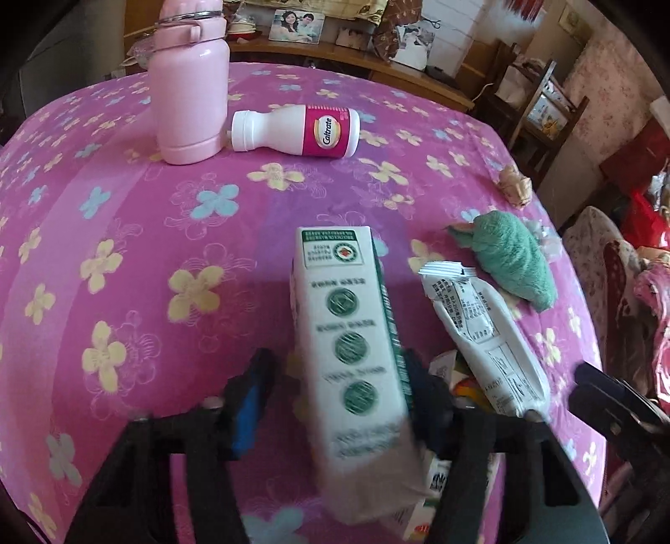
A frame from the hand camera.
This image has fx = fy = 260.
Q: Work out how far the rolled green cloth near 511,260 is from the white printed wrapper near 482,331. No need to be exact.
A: ~3 in
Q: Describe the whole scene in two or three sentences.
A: A round table with a flowered cloth holds a carton gripped between dark jaws, along with a flask, a bottle on its side, a white packet and a bundled green cloth. Behind it are a wooden shelf with framed photos and a wooden chair, and patterned fabric is heaped on the right.
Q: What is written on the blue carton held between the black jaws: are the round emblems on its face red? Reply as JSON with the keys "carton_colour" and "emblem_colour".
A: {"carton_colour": "mostly white, not blue", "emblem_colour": "green, not red"}
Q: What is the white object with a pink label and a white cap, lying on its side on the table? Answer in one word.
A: Bottle
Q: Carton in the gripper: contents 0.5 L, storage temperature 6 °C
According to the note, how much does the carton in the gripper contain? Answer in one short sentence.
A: The carton contains 0.5 L.
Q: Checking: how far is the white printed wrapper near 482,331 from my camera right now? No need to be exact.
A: ~5 in
